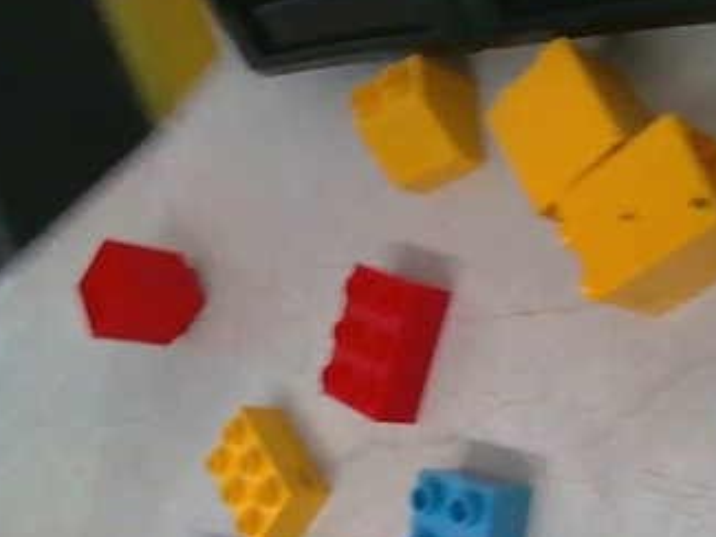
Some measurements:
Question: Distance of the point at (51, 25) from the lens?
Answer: 15.6 centimetres

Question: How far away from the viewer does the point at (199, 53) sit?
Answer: 18.0 centimetres

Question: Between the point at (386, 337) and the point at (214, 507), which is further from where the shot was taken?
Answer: the point at (214, 507)

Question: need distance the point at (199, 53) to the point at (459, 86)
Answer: 13.2 centimetres

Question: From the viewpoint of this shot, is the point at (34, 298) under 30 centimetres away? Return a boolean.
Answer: false

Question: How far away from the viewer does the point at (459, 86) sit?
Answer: 29.4 centimetres

